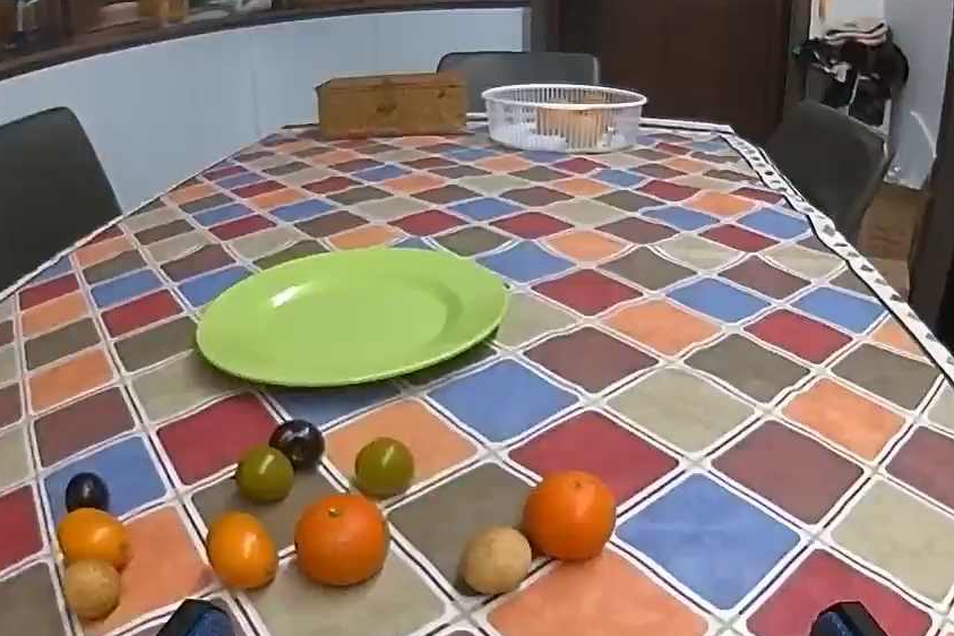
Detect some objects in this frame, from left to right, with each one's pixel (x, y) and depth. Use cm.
- dark purple grape: [85, 489]; 30.1 cm
- dark purple grape: [300, 440]; 34.2 cm
- green oval plate: [357, 316]; 50.0 cm
- brown wooden box: [428, 102]; 109.4 cm
- dark gray chair: [482, 70]; 141.5 cm
- white plastic basket: [542, 117]; 95.3 cm
- dark gray chair: [838, 163]; 78.4 cm

